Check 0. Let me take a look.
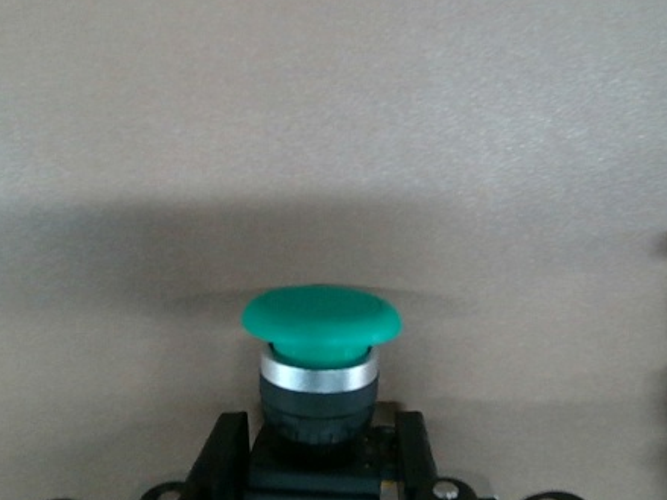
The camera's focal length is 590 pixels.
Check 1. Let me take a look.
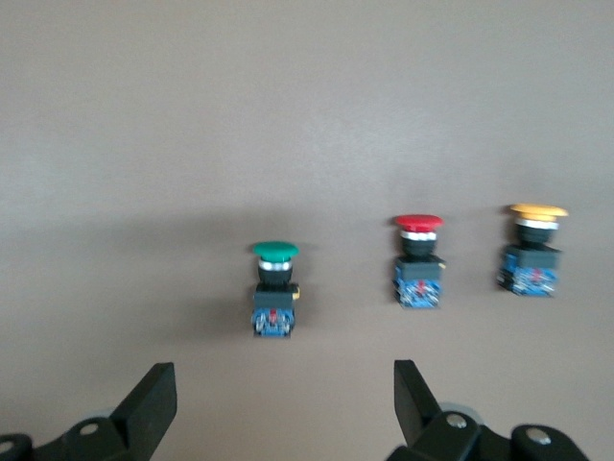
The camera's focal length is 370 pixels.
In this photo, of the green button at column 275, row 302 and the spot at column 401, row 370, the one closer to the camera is the spot at column 401, row 370.
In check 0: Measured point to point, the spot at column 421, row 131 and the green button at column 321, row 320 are 2.2 inches apart.
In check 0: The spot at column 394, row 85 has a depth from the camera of 6.0 inches.
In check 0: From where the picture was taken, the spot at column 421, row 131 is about 6.1 inches away.
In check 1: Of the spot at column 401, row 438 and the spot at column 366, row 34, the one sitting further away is the spot at column 401, row 438.
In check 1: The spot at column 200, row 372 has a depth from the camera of 13.5 inches.
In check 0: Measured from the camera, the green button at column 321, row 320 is 5.3 inches away.
